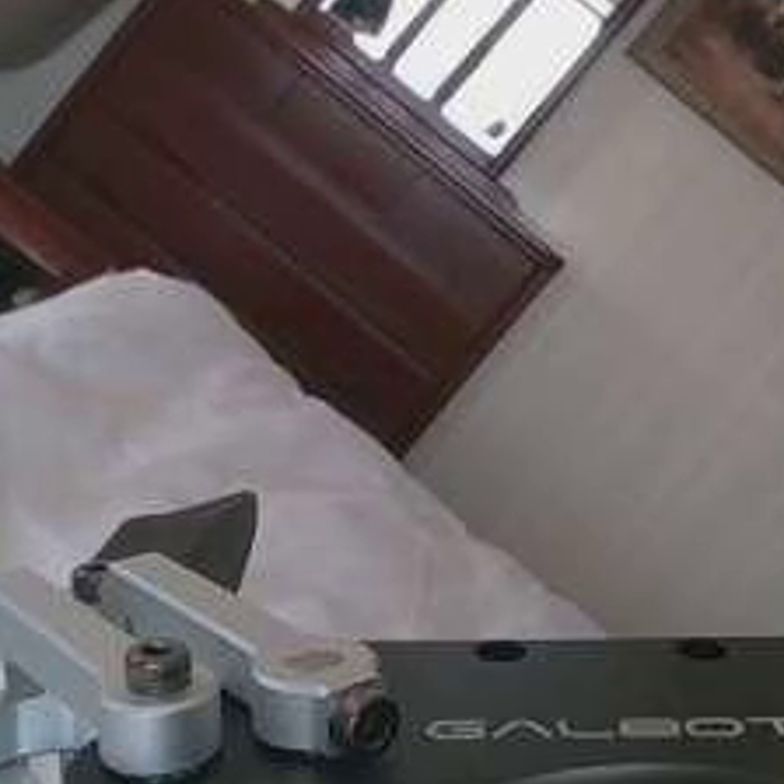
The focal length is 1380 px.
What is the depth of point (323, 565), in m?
1.277
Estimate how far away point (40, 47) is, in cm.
341.6
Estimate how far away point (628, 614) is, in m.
3.782
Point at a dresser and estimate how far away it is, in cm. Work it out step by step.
Position in the image: (225, 152)
Edge pixels: (106, 54), (487, 351)
Size in pixels = √((487 − 106)² + (351 − 54)²) = 483 px
Actual size ≈ 114.6 cm
Depth = focal length × actual size ÷ size in pixels = 1380 × 114.6 ÷ 483 = 327.4 cm
